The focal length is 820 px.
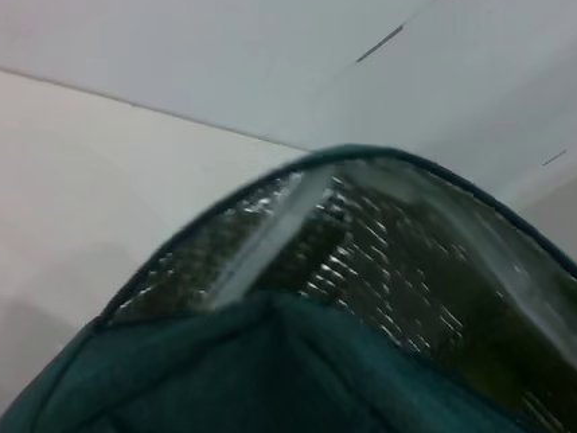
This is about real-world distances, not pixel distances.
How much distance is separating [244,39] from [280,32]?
0.028 meters

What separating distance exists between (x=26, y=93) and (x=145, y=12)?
77 mm

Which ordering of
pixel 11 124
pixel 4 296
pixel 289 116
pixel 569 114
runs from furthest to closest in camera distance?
pixel 569 114
pixel 289 116
pixel 11 124
pixel 4 296

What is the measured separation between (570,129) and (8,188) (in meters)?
0.928

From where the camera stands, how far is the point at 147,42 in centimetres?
48.2

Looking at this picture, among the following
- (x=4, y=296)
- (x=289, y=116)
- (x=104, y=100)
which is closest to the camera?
(x=4, y=296)

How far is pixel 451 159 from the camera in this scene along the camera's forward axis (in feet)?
3.280

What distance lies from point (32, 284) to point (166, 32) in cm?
18.0

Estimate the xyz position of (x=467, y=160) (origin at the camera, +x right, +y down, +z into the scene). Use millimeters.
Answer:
(228, -71, 1039)

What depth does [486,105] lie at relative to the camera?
0.871 metres

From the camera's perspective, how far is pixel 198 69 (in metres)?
0.535

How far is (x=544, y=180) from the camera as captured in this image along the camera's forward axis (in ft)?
4.584

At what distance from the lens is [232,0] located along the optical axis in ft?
1.587

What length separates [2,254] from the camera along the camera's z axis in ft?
1.208

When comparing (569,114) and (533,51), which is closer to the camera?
(533,51)

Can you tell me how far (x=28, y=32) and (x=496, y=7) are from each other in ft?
1.267

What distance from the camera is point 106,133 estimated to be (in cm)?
49.4

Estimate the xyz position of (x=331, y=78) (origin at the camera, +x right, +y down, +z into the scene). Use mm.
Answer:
(33, -107, 639)

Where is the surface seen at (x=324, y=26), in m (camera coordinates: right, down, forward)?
(0.025, -0.128, 0.559)

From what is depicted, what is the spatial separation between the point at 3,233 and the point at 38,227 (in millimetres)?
23

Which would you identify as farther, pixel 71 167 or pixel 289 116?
pixel 289 116

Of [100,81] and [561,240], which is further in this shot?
[561,240]

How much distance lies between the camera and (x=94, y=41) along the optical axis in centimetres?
46.0
